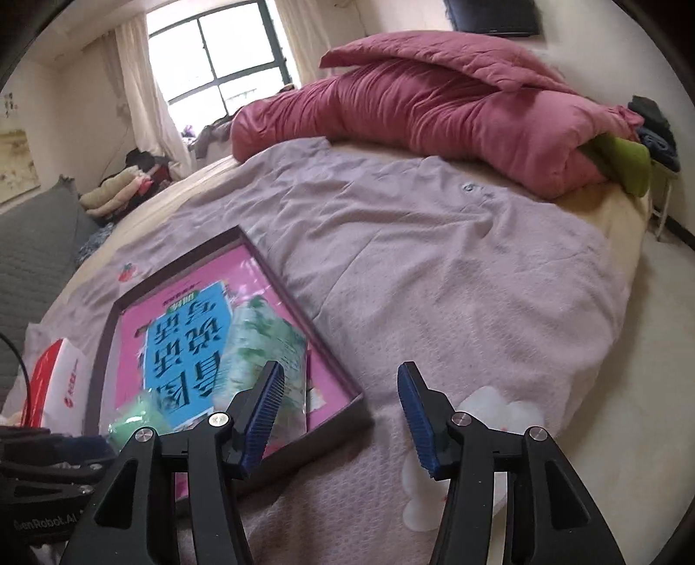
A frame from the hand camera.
the point at (553,273) depth estimate: 0.172 m
camera depth of the point at (188,342): 0.225 m
the point at (324,145) z distance from camera: 0.669 m
the point at (378,467) distance from viewpoint: 0.121 m
estimated depth of the point at (327,165): 0.539 m
the point at (362,349) distance to camera: 0.173 m
